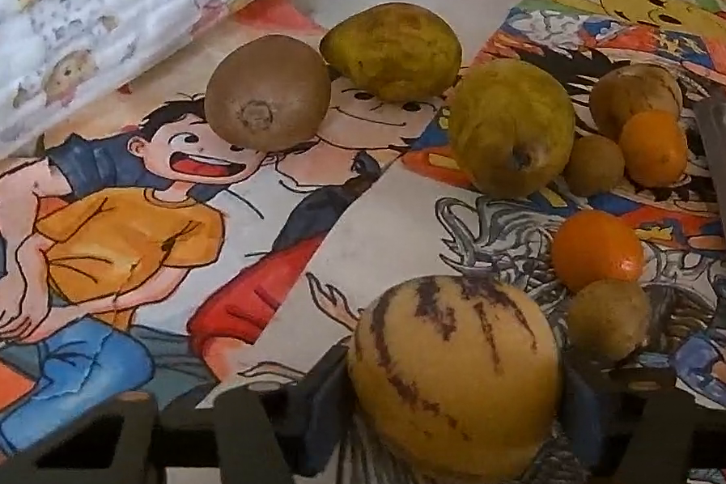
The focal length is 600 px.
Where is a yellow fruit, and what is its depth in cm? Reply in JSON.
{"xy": [455, 367], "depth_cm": 12.0}
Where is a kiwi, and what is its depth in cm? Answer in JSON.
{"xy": [270, 92], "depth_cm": 23.5}
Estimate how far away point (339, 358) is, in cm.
13.2
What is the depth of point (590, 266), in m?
0.198
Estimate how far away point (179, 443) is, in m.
0.087
